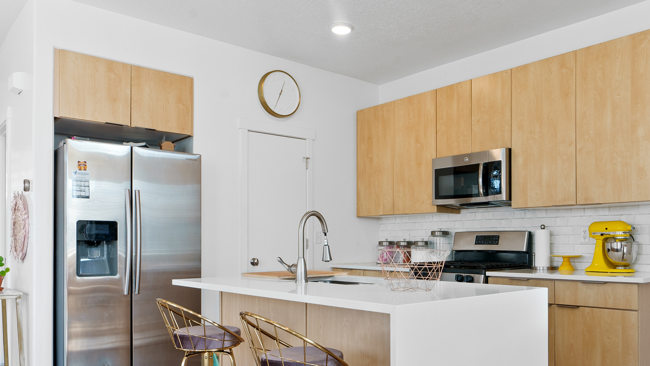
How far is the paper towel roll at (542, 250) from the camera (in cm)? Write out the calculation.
Edge pixels: (542, 224), (542, 270)
Physical size ≈ 33.7 cm
Apparent size = 270 − 224 = 46 px
Focal length ≈ 550 px
Depth = focal length × physical size ÷ apparent size = 550 × 33.7 ÷ 46 = 402.9 cm
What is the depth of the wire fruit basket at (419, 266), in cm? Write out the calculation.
Edge pixels: (379, 256), (447, 256)
Physical size ≈ 28.5 cm
Apparent size = 447 − 379 = 68 px
Depth = focal length × physical size ÷ apparent size = 550 × 28.5 ÷ 68 = 230.5 cm
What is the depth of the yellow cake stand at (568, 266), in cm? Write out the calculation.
Edge pixels: (550, 256), (582, 256)
Physical size ≈ 22.6 cm
Apparent size = 582 − 550 = 32 px
Depth = focal length × physical size ÷ apparent size = 550 × 22.6 ÷ 32 = 388.4 cm
